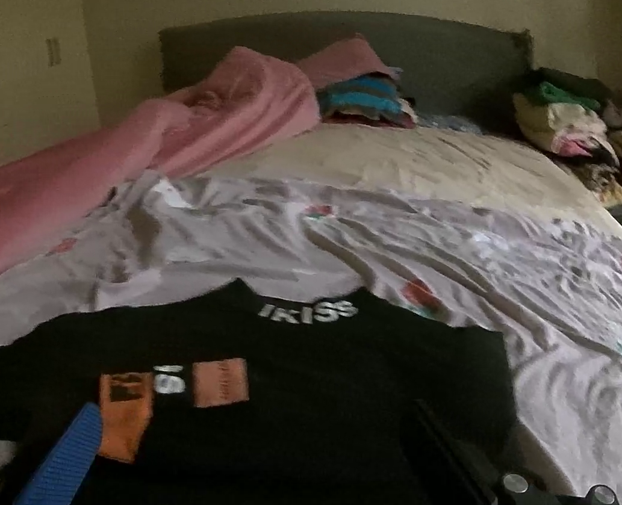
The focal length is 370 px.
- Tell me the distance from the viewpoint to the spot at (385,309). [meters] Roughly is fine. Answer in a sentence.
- The estimated depth of the spot at (385,309) from the camera is 0.36 m.
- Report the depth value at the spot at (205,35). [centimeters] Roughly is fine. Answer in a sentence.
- The camera is separated from the spot at (205,35) by 189 cm.
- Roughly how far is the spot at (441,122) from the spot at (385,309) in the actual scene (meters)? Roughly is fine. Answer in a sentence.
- The spot at (441,122) and the spot at (385,309) are 1.63 m apart.
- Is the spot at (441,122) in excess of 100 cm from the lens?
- yes
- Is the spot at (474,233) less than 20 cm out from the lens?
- no
